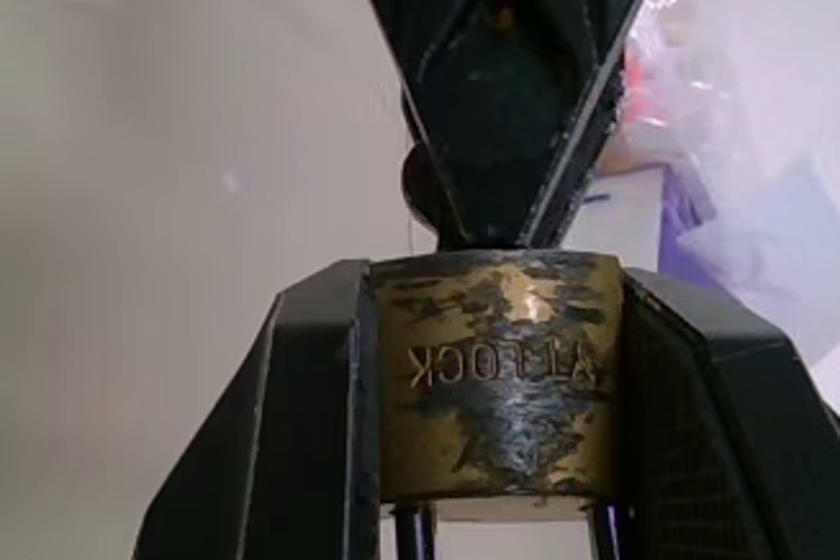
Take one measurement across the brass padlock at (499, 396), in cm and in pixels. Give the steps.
Real size ~ 2.1 cm
Edge pixels: (499, 253), (499, 497)
Size in the image = 497 - 253 = 244 px
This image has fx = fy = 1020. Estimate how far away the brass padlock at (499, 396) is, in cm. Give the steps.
Distance = focal length * real size / size in the image = 1020 * 2.1 / 244 = 8.8 cm
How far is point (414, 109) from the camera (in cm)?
9.7
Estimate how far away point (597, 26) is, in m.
0.093
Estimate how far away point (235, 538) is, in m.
0.063
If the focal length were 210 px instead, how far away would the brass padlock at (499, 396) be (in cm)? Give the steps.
Distance = focal length * real size / size in the image = 210 * 2.1 / 244 = 1.8 cm
